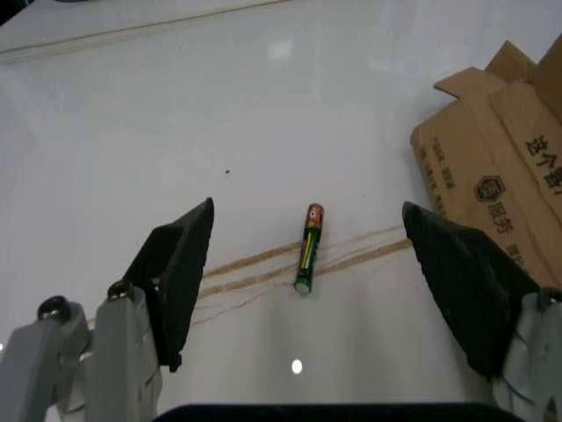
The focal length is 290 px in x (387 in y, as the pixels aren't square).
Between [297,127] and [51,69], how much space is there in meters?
0.34

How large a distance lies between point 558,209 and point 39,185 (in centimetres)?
35.4

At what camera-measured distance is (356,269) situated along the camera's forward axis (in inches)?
6.35

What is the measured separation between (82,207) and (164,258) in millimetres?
174

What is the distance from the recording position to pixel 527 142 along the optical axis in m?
0.15

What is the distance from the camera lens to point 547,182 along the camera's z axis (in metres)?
0.14

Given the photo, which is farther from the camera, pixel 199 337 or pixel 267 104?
pixel 267 104

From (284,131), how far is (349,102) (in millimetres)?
58

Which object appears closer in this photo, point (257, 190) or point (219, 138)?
point (257, 190)

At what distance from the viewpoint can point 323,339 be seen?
14.5 centimetres

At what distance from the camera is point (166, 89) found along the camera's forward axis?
29.1 cm

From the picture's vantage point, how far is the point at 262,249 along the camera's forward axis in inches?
6.97

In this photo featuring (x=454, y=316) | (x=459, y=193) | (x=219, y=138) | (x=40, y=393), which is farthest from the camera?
(x=219, y=138)

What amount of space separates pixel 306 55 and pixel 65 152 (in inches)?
9.45

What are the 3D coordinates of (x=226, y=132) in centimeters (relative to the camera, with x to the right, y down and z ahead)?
(-4.4, -5.1, 24.1)

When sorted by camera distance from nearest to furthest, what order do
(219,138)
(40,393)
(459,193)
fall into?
(40,393) < (459,193) < (219,138)

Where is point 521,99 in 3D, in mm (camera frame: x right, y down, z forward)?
(141, -49, 162)

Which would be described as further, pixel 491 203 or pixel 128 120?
pixel 128 120

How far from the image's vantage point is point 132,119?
0.27m

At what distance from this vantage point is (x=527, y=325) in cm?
7.1

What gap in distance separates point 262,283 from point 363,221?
6.8 cm

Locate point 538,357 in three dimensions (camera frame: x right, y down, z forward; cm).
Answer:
(6.3, 2.6, 6.8)

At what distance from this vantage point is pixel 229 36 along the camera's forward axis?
1.087 feet
